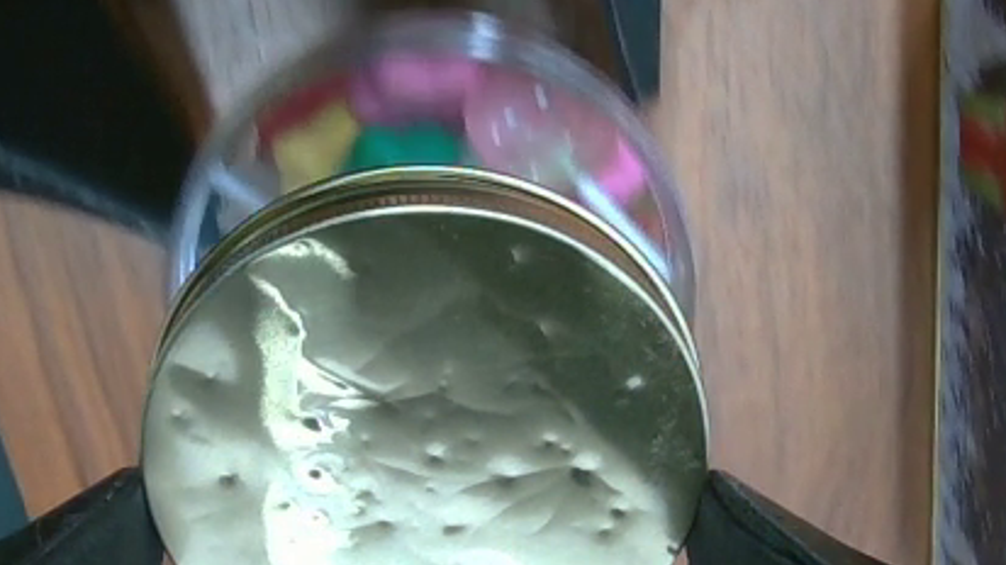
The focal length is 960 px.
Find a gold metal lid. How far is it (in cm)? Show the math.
Position in the image: (427, 410)
Endpoints: (144, 428), (705, 428)
Apparent size = 705 - 144 = 561 px
Physical size ≈ 7.8 cm
Distance from the camera = focal length · physical size / apparent size = 960 · 7.8 / 561 = 13.3 cm
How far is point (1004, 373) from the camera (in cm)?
17.5
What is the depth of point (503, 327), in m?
0.126
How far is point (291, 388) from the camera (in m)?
0.129
